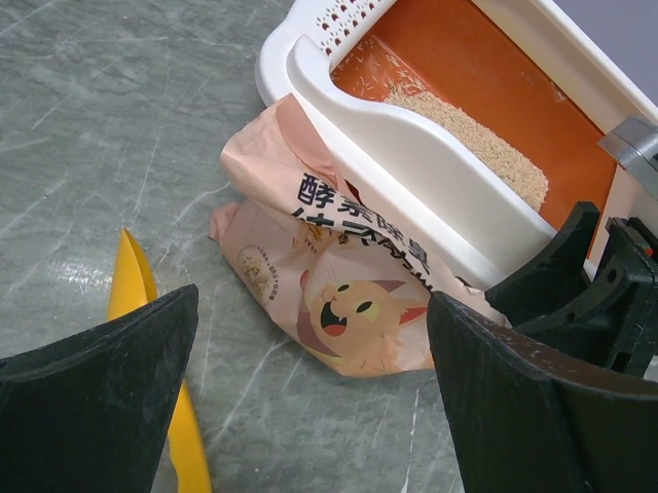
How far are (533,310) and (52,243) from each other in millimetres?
379

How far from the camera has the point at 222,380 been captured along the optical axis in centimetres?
34.8

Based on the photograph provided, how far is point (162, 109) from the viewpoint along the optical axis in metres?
0.387

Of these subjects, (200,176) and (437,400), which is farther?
(437,400)

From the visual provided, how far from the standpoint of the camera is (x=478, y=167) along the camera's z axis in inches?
11.46

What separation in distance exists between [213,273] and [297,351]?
0.107m

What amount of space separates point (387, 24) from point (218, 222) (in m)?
0.324

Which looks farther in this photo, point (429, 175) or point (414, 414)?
point (414, 414)

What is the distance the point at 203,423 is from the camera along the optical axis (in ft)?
1.095

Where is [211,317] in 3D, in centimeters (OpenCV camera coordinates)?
(-10.3, 6.1, 35.7)

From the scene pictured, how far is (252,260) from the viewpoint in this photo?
1.042ft

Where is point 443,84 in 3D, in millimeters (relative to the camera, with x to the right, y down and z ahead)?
(148, -210, 511)

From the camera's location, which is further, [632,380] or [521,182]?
[521,182]

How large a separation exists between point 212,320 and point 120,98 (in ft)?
0.740

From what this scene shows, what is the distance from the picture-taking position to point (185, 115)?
0.394 meters

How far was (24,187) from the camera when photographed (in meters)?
0.326

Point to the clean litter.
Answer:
(463, 135)

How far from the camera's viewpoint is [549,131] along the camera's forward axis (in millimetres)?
491
